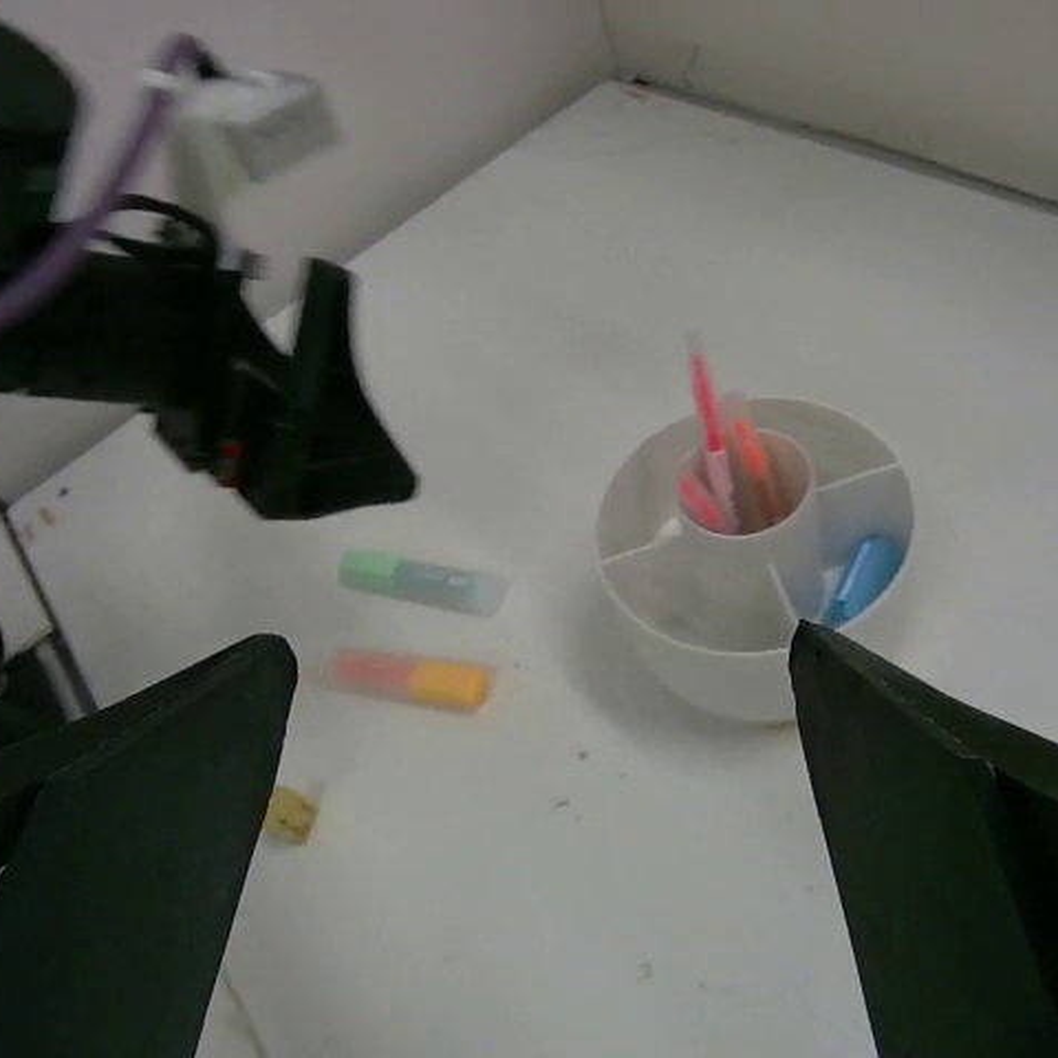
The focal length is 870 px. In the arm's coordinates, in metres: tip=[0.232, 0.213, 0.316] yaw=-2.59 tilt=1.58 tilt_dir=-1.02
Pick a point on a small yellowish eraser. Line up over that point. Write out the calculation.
Small yellowish eraser: pixel (289, 816)
Where the gripper would land: (738, 1015)
Offset right in the image ≈ -0.219 m
Offset up in the image ≈ 0.101 m
Image right, in the arm's axes = (cos(yaw), sin(yaw)) = (cos(-2.59), sin(-2.59)) = (-0.852, -0.524)
Image up, in the arm's axes = (-sin(yaw), cos(yaw)) = (0.524, -0.852)
Move = offset right * image right + offset up * image up = -0.219 * (-0.852, -0.524) + 0.101 * (0.524, -0.852) = (0.240, 0.029) m
Target = tip + move = (0.232, 0.213) + (0.240, 0.029) = (0.472, 0.242) m
Distance to move = sqrt(0.240^2 + 0.029^2) = 0.242 m
Lined up before the move (within 0.02 m)? 0.242 >= 0.02, so no
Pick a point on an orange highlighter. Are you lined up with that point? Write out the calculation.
Orange highlighter: pixel (406, 677)
Where the gripper would land: (738, 1015)
Offset right in the image ≈ -0.163 m
Offset up in the image ≈ 0.178 m
Image right, in the arm's axes = (cos(yaw), sin(yaw)) = (cos(-2.59), sin(-2.59)) = (-0.852, -0.524)
Image up, in the arm's axes = (-sin(yaw), cos(yaw)) = (0.524, -0.852)
Move = offset right * image right + offset up * image up = -0.163 * (-0.852, -0.524) + 0.178 * (0.524, -0.852) = (0.232, -0.066) m
Target = tip + move = (0.232, 0.213) + (0.232, -0.066) = (0.464, 0.147) m
Distance to move = sqrt(0.232^2 + (-0.066)^2) = 0.241 m
Lined up (within 0.02 m)? 0.241 >= 0.02, so no
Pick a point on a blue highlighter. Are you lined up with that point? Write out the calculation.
Blue highlighter: pixel (878, 556)
Where the gripper would land: (738, 1015)
Offset right in the image ≈ 0.096 m
Offset up in the image ≈ 0.175 m
Image right, in the arm's axes = (cos(yaw), sin(yaw)) = (cos(-2.59), sin(-2.59)) = (-0.852, -0.524)
Image up, in the arm's axes = (-sin(yaw), cos(yaw)) = (0.524, -0.852)
Move = offset right * image right + offset up * image up = 0.096 * (-0.852, -0.524) + 0.175 * (0.524, -0.852) = (0.010, -0.199) m
Target = tip + move = (0.232, 0.213) + (0.010, -0.199) = (0.242, 0.014) m
Distance to move = sqrt(0.010^2 + (-0.199)^2) = 0.199 m
Lined up (within 0.02 m)? 0.199 >= 0.02, so no
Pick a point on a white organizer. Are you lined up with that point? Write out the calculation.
White organizer: pixel (710, 605)
Where the gripper would land: (738, 1015)
Offset right in the image ≈ 0.015 m, after correcting for the viewing angle (in raw pixels, the point is left of the landing spot)
Offset up in the image ≈ 0.158 m
Image right, in the arm's axes = (cos(yaw), sin(yaw)) = (cos(-2.59), sin(-2.59)) = (-0.852, -0.524)
Image up, in the arm's axes = (-sin(yaw), cos(yaw)) = (0.524, -0.852)
Move = offset right * image right + offset up * image up = 0.015 * (-0.852, -0.524) + 0.158 * (0.524, -0.852) = (0.070, -0.142) m
Target = tip + move = (0.232, 0.213) + (0.070, -0.142) = (0.302, 0.071) m
Distance to move = sqrt(0.070^2 + (-0.142)^2) = 0.158 m
Lined up (within 0.02 m)? 0.158 >= 0.02, so no
